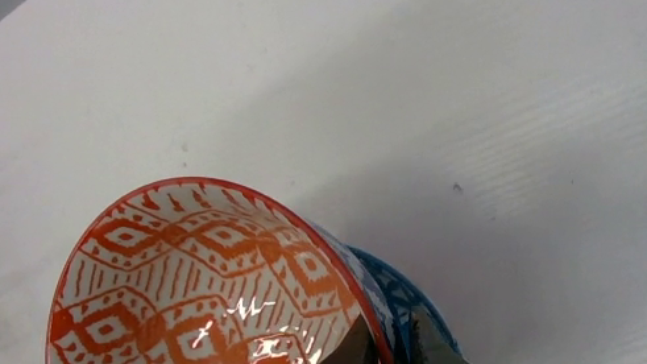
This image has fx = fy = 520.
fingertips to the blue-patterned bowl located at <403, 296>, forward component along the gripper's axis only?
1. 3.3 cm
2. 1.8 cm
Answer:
2.
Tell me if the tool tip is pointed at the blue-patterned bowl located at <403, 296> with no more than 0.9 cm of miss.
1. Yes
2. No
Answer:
2.
